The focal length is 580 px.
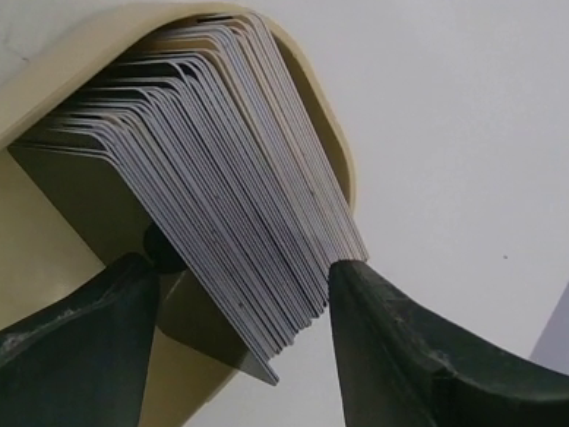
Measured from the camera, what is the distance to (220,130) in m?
0.118

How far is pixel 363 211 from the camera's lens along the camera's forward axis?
25.3cm

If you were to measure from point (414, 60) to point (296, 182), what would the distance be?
132mm

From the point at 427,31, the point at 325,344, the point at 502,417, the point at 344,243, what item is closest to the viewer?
the point at 502,417

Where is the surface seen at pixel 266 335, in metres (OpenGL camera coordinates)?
(-0.004, -0.030, -0.144)

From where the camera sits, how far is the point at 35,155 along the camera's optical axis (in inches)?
5.43

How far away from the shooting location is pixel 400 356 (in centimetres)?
8.1

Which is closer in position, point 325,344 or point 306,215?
point 306,215

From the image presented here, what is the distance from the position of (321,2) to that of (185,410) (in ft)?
0.472

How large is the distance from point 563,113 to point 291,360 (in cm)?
20.8

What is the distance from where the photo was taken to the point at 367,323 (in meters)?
0.101

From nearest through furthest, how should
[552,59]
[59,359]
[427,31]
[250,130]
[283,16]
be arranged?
1. [59,359]
2. [250,130]
3. [283,16]
4. [427,31]
5. [552,59]

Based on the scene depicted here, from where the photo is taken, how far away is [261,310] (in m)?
0.140

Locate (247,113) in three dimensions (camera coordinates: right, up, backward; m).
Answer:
(-0.008, 0.021, -0.120)

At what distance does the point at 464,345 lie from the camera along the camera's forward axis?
0.086 meters

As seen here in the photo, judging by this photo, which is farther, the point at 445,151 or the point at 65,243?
the point at 445,151

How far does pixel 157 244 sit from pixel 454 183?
193mm

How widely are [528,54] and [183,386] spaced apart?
23.2cm

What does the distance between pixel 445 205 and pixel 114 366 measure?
221mm

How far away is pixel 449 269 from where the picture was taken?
12.18 inches

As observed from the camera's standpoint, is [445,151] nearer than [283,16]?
No

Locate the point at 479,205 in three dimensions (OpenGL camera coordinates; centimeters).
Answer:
(10.1, 0.4, -30.6)

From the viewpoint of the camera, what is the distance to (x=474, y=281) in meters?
0.329
